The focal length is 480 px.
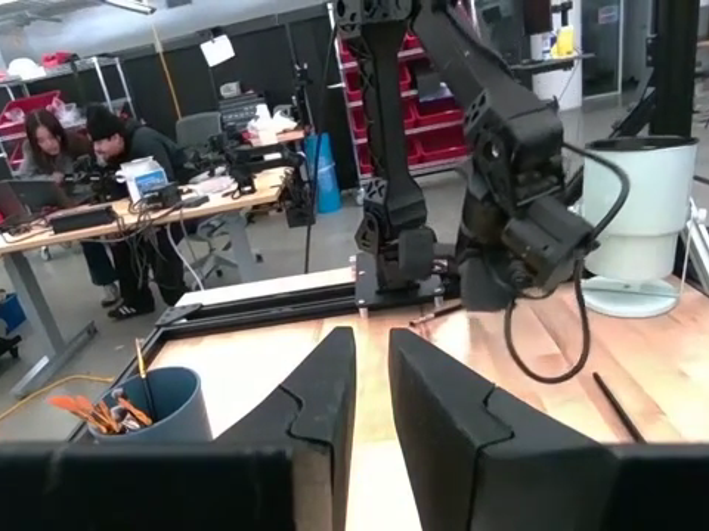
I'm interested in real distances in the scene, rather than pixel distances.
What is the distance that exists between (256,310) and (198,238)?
2466 mm

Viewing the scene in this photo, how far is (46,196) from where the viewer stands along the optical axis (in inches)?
91.57

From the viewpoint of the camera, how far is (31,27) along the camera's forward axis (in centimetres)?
430.5

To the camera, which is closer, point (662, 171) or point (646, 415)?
point (646, 415)

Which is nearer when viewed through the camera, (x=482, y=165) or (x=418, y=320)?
(x=482, y=165)

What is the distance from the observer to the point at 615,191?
52.5 cm

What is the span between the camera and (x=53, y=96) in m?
3.79

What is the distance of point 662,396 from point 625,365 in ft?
0.17

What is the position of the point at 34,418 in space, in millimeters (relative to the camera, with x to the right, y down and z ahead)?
(-1463, 699, 2086)

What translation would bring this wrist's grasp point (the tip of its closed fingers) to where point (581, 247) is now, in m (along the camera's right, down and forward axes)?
(0.202, -0.037, 0.336)

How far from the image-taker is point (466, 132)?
465 mm

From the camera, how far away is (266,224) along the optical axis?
4161mm

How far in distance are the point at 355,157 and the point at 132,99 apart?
192.6 centimetres

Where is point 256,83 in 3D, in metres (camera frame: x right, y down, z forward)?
(-0.797, -1.474, 3.830)

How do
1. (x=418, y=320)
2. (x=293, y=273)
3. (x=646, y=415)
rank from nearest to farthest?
(x=646, y=415) → (x=418, y=320) → (x=293, y=273)

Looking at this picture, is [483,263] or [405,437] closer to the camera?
[405,437]

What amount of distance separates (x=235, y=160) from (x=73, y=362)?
4.937 ft

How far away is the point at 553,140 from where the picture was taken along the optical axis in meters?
0.44

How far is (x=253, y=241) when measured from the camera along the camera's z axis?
12.356 ft

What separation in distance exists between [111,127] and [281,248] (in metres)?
1.46

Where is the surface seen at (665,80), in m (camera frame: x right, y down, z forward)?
(0.363, -0.217, 0.577)

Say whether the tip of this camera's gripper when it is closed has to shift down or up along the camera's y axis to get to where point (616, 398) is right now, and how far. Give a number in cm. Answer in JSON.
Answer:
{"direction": "down", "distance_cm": 10.3}

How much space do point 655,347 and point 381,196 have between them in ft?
1.14

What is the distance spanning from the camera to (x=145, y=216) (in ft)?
6.50

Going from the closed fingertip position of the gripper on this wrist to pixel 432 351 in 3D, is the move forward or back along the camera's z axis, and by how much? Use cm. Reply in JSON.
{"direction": "back", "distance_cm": 1.9}

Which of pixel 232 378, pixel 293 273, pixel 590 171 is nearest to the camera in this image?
pixel 590 171

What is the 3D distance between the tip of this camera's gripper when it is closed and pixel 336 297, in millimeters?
633
